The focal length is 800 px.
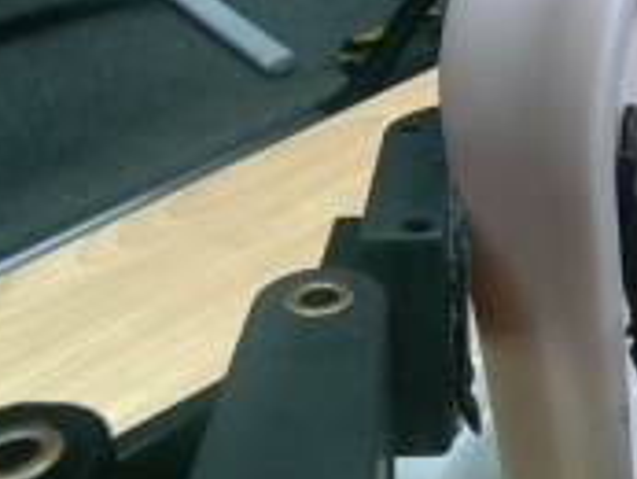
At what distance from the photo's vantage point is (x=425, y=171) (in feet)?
0.309

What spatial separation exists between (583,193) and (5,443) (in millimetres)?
54

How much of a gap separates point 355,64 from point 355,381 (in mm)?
1599

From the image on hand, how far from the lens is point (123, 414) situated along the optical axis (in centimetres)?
35.1

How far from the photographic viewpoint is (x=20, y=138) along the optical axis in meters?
1.521

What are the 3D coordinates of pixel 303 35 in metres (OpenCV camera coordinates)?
(-0.026, -0.440, 1.742)

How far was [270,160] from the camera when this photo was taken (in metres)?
0.461

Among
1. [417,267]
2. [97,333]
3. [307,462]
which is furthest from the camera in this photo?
[97,333]

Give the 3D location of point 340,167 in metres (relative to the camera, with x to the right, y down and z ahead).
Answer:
(0.014, -0.041, 0.456)

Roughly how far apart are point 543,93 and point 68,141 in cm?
151.2

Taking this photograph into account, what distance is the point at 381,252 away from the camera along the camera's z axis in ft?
0.267

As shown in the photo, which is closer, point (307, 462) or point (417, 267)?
point (307, 462)

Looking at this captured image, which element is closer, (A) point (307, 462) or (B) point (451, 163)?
(A) point (307, 462)

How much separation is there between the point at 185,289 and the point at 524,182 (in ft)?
1.070

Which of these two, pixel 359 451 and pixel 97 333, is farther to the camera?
pixel 97 333

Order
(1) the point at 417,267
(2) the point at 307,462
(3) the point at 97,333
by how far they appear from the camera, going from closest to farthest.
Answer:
(2) the point at 307,462 < (1) the point at 417,267 < (3) the point at 97,333

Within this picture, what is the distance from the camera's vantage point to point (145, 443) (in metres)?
0.074

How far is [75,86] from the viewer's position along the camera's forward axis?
1.627 metres

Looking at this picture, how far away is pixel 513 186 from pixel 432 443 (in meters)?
0.028

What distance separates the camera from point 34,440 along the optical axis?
0.068 metres

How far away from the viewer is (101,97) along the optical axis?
160.0cm

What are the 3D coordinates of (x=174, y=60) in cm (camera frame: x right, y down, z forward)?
(-27.8, -36.1, 168.1)

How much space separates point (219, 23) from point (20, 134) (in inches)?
17.49
